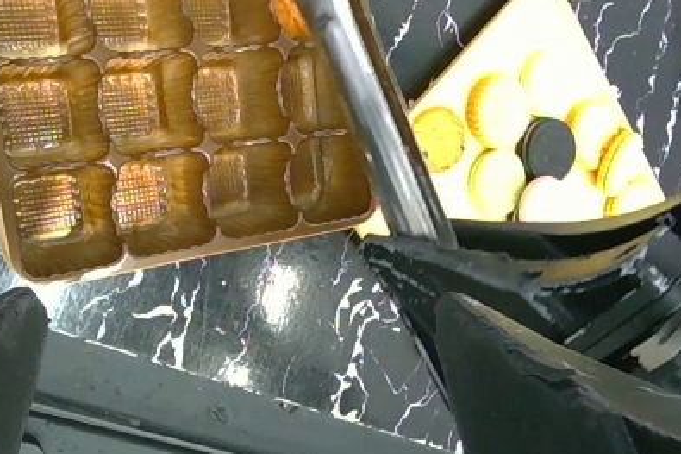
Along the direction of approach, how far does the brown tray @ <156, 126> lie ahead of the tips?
approximately 16.7 cm
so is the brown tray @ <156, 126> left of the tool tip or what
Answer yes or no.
yes
